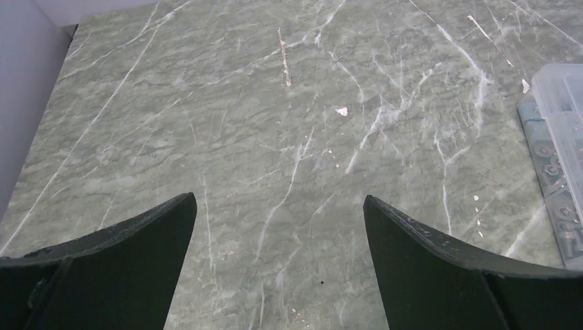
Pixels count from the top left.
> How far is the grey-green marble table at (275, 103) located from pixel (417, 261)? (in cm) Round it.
24 centimeters
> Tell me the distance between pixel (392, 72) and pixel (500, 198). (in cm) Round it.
16 centimeters
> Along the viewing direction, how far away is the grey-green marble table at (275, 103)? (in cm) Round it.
30 centimeters
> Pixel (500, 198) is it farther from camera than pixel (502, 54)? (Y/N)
N
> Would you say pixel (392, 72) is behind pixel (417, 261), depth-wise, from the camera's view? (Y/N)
Y
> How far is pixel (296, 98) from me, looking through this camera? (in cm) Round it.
30 centimeters
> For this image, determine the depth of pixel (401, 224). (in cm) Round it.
10 centimeters
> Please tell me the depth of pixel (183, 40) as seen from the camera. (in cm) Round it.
38 centimeters
